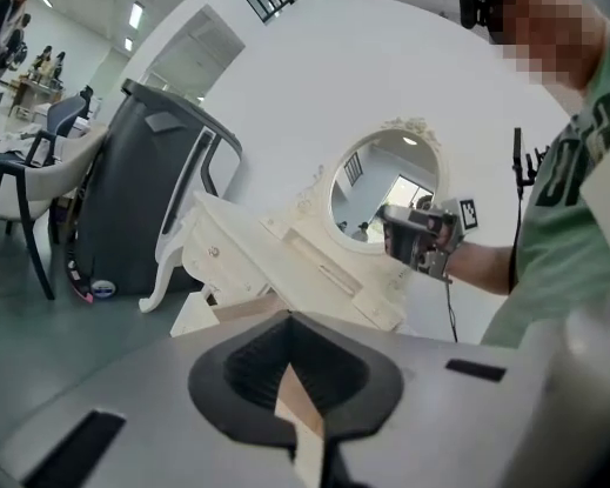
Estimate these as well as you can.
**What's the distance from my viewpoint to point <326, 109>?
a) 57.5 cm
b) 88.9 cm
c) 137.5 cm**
b)

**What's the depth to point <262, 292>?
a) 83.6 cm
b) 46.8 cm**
b)

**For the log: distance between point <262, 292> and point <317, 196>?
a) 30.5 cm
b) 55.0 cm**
b)

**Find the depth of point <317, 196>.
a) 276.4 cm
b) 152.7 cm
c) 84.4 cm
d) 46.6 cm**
c)

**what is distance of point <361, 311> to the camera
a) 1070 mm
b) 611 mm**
b)

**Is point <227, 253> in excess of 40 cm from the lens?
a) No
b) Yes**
b)

